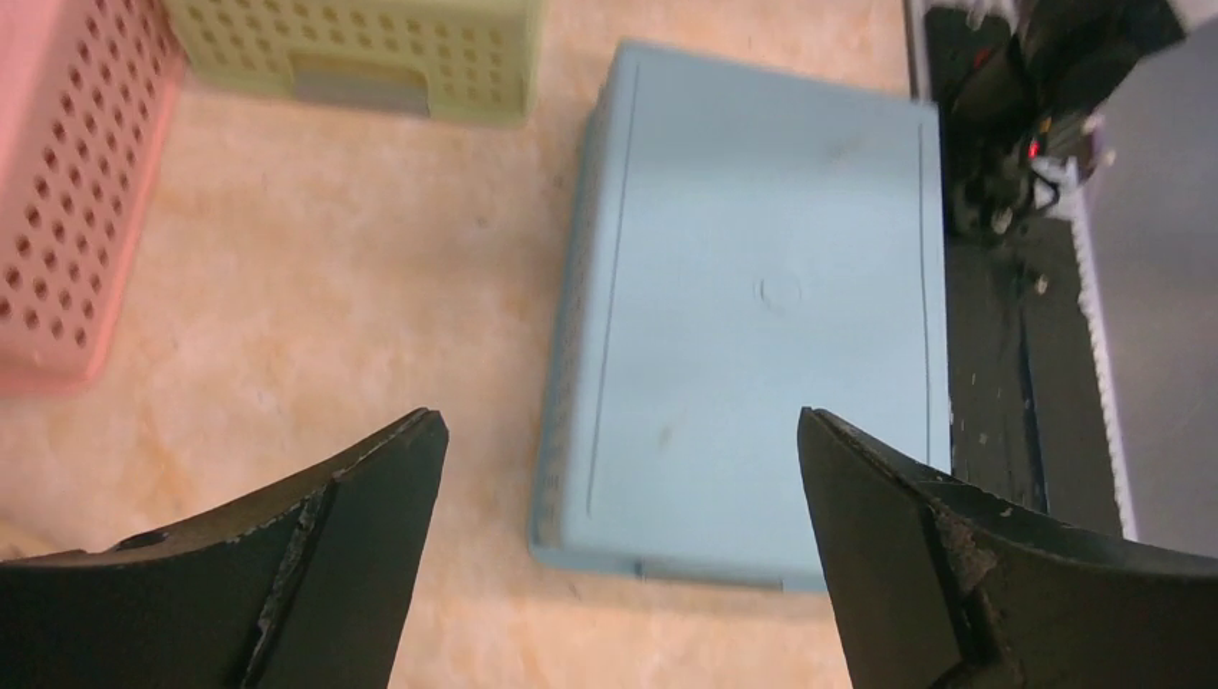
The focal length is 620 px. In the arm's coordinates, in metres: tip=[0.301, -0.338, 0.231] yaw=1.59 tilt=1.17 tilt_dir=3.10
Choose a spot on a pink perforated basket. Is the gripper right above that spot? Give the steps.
Pink perforated basket: at (91, 63)
Going straight down, the gripper lands at: (579, 474)
Gap right in the image ≈ -0.248 m
Gap up in the image ≈ 0.198 m
Image right, in the arm's axes = (cos(yaw), sin(yaw)) = (cos(1.59), sin(1.59)) = (-0.019, 1.000)
Image up, in the arm's axes = (-sin(yaw), cos(yaw)) = (-1.000, -0.019)
Move = gap right · image right + gap up · image up = -0.248 · (-0.019, 1.000) + 0.198 · (-1.000, -0.019) = (-0.193, -0.252) m
Target = tip + move = (0.301, -0.338) + (-0.193, -0.252) = (0.108, -0.590) m
Distance to move = √((-0.193)² + (-0.252)²) = 0.317 m
Lined up (within 0.02 m)? 0.317 ≥ 0.02, so no
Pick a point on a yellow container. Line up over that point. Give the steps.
Yellow container: at (433, 58)
Going straight down, the gripper lands at: (579, 474)
Gap right in the image ≈ -0.087 m
Gap up in the image ≈ 0.236 m
Image right, in the arm's axes = (cos(yaw), sin(yaw)) = (cos(1.59), sin(1.59)) = (-0.019, 1.000)
Image up, in the arm's axes = (-sin(yaw), cos(yaw)) = (-1.000, -0.019)
Move = gap right · image right + gap up · image up = -0.087 · (-0.019, 1.000) + 0.236 · (-1.000, -0.019) = (-0.234, -0.091) m
Target = tip + move = (0.301, -0.338) + (-0.234, -0.091) = (0.067, -0.429) m
Distance to move = √((-0.234)² + (-0.091)²) = 0.251 m
Lined up to begin with (within 0.02 m)? 0.251 ≥ 0.02, so no
